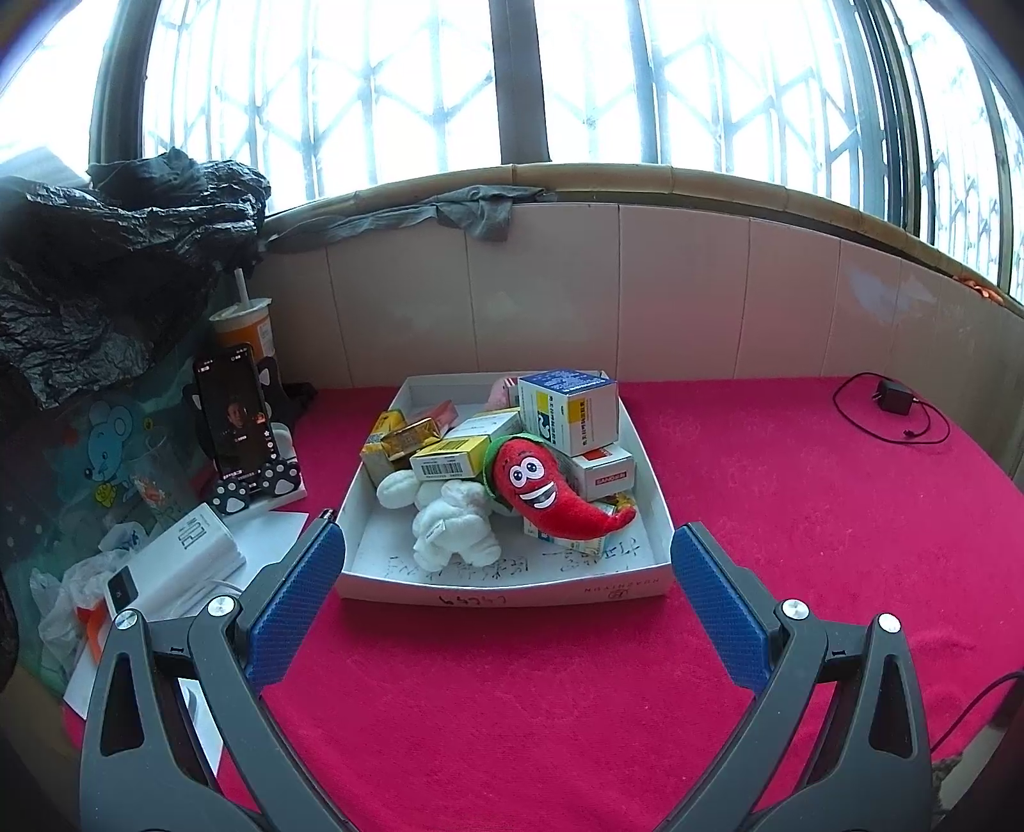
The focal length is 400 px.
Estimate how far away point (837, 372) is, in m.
0.527
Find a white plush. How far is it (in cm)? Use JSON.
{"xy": [453, 524], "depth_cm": 26.6}
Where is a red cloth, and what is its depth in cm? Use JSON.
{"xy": [428, 717], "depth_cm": 18.7}
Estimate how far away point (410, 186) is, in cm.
44.9
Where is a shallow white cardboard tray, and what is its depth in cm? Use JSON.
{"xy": [535, 573], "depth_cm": 28.2}
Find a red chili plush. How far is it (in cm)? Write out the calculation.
Position in the image: (524, 472)
Edge pixels: (492, 453), (607, 533)
Size in pixels = √((607 − 492)² + (533 − 453)²) = 140 px
True size ≈ 9.9 cm
Depth = focal length × true size / size in pixels = 400 × 9.9 / 140 = 28.3 cm
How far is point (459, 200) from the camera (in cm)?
44.7
